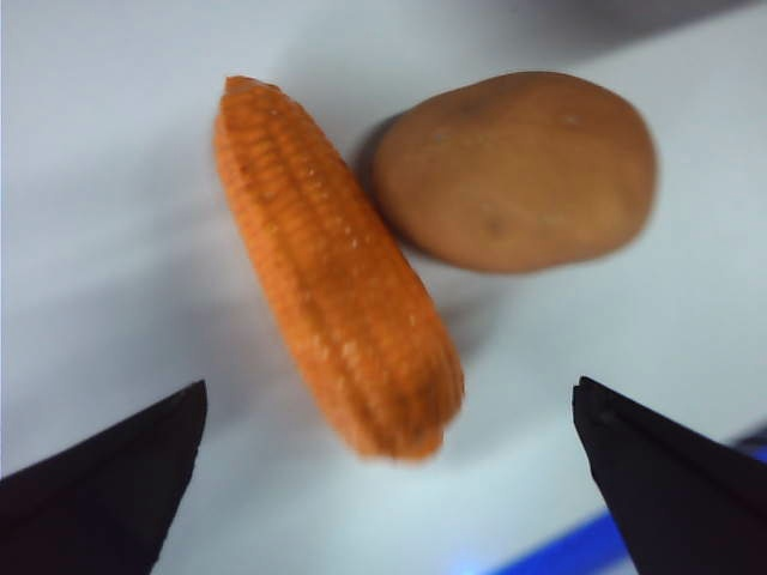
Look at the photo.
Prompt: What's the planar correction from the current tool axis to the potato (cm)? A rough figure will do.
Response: right by 3 centimetres, up by 5 centimetres

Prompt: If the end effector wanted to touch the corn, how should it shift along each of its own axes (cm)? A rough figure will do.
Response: left by 2 centimetres, up by 2 centimetres, forward by 3 centimetres

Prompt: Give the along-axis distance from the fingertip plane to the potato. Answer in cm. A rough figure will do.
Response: 4 centimetres

